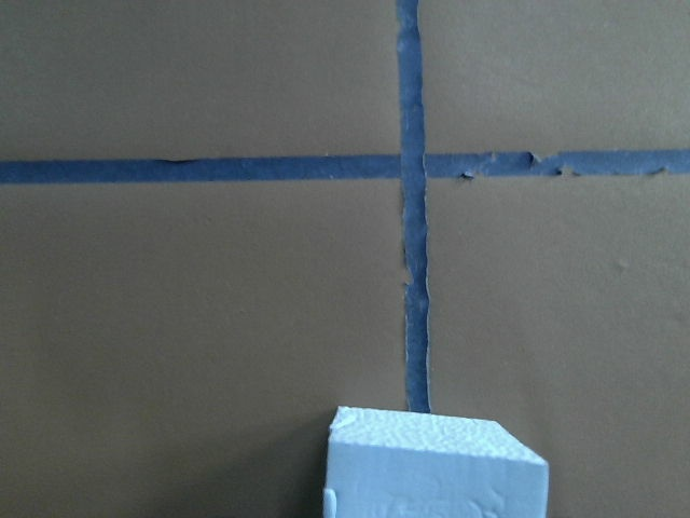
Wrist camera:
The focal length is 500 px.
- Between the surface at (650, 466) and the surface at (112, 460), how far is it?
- approximately 0.203 m
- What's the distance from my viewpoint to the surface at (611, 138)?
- approximately 0.198 m
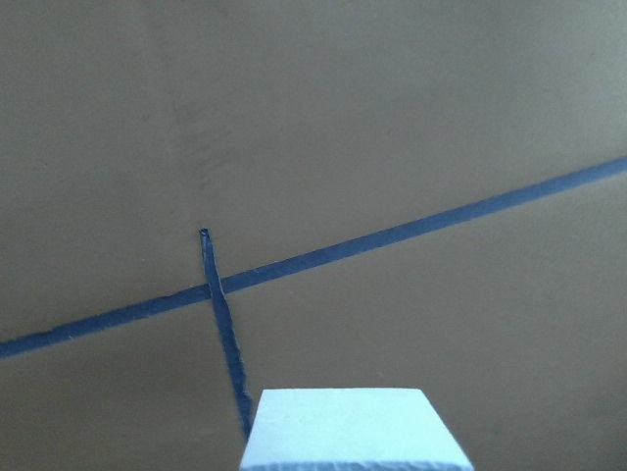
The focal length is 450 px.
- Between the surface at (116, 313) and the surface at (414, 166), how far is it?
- approximately 0.206 m
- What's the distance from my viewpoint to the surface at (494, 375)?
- approximately 0.283 m
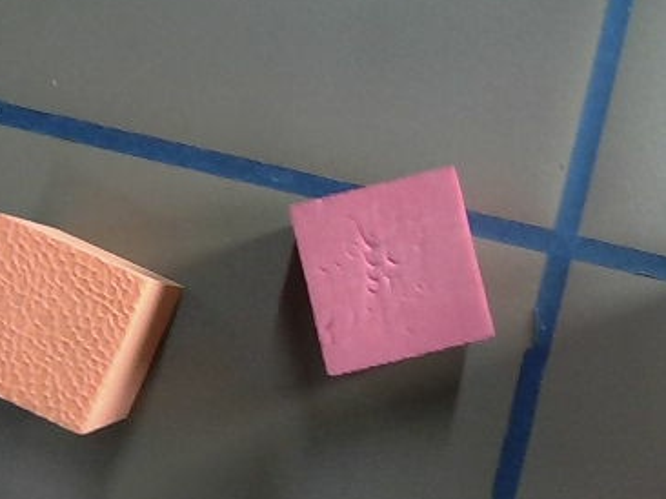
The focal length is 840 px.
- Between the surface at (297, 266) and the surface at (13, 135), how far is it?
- approximately 0.133 m
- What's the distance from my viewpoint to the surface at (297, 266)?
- approximately 0.350 m
